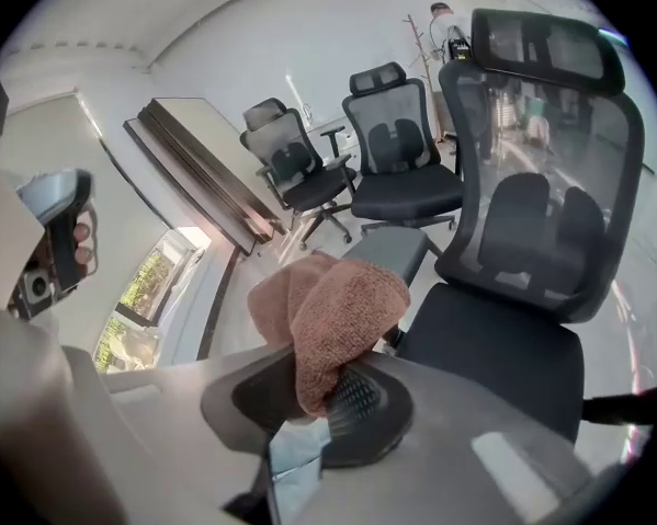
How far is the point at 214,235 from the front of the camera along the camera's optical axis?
1520 millimetres

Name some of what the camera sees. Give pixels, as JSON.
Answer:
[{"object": "reddish-brown terry cloth", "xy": [337, 307]}]

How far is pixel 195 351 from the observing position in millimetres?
993

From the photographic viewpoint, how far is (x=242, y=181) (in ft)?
4.299

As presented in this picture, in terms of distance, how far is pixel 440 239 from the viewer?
1020 millimetres

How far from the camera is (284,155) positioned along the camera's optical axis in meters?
1.208

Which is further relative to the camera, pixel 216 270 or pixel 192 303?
pixel 216 270

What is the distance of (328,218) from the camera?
1369 millimetres

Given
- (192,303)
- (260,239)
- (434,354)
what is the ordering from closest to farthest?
(434,354)
(192,303)
(260,239)

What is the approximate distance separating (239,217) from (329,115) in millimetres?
1609

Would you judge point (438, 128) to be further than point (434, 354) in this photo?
Yes

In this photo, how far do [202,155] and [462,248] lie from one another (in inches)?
70.87

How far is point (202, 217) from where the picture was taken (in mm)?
1354

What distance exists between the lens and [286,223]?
1735 mm

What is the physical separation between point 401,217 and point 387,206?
75 mm

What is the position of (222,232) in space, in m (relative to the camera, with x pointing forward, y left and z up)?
(1.496, 1.086, 0.305)

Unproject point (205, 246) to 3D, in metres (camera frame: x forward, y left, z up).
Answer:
(1.458, 1.265, 0.170)

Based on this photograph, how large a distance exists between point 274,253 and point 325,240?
54.4 cm
